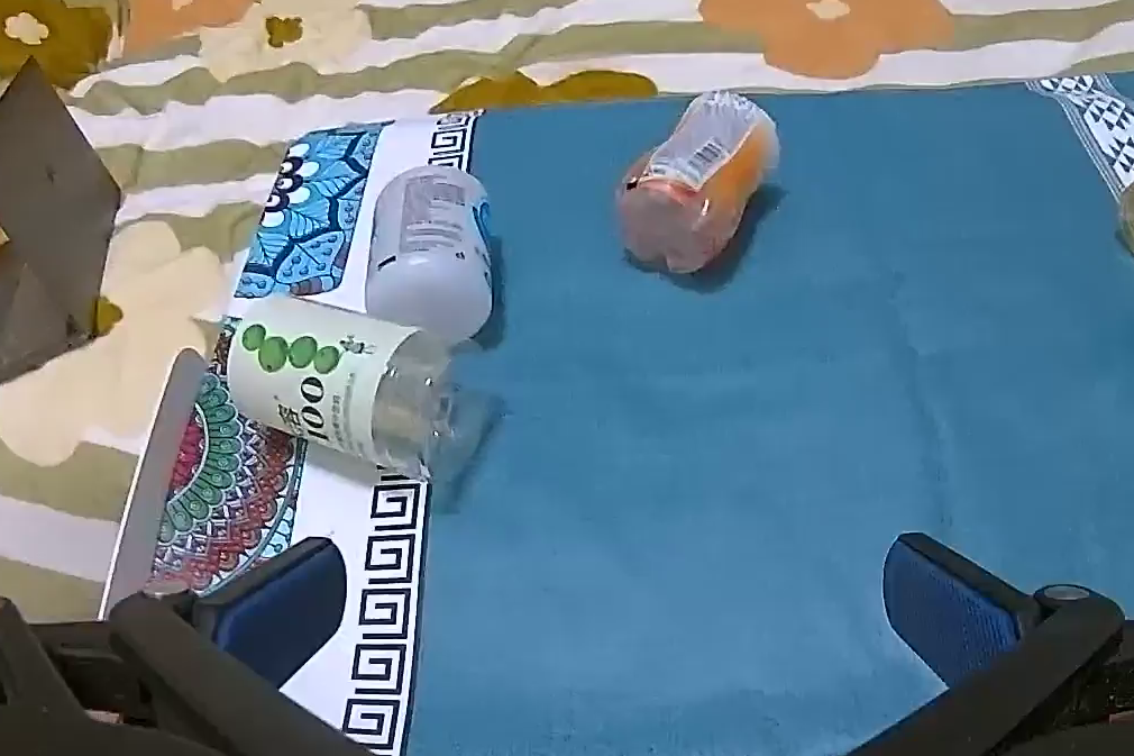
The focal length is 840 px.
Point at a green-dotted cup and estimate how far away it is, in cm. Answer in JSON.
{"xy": [356, 398], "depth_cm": 32.0}
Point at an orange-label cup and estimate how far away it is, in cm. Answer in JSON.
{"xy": [697, 198], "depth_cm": 37.8}
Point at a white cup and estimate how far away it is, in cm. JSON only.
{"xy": [430, 254], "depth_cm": 36.4}
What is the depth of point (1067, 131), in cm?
47.0
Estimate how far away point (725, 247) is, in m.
0.43
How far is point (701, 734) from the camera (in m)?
0.28
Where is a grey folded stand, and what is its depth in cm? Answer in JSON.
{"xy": [30, 235], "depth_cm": 60.1}
